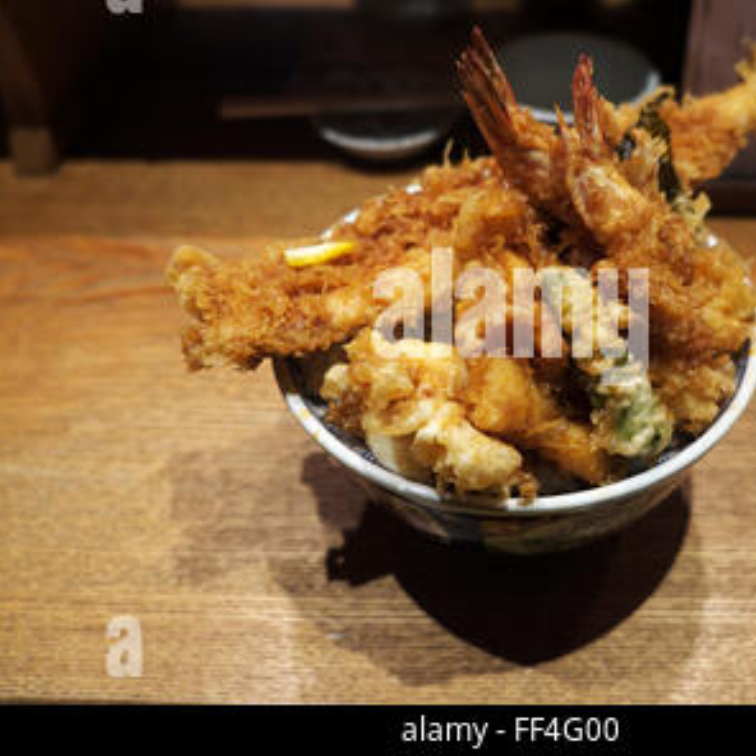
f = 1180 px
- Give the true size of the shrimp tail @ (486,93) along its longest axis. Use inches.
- It's about 1.5 in long.
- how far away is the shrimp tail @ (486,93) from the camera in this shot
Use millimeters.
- 373 mm from the camera.
